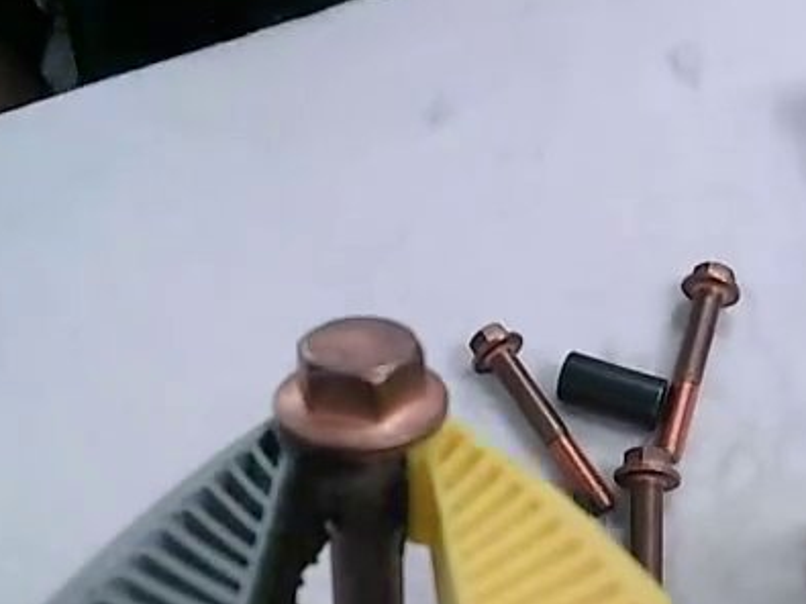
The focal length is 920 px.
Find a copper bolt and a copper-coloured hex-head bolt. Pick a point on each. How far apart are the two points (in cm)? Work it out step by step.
Copper bolt: at (494, 345), depth ≈ 32.2 cm
Copper-coloured hex-head bolt: at (711, 288), depth ≈ 32.3 cm
Offset in the image plane ≈ 7.8 cm
Depth offset = 32.3 − 32.2 = 0.1 cm
Distance = √(offset in the image plane² + depth offset²) = √(7.8² + 0.1²) = 7.8 cm
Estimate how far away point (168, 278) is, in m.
0.384
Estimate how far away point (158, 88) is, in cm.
45.9
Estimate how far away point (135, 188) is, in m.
0.420
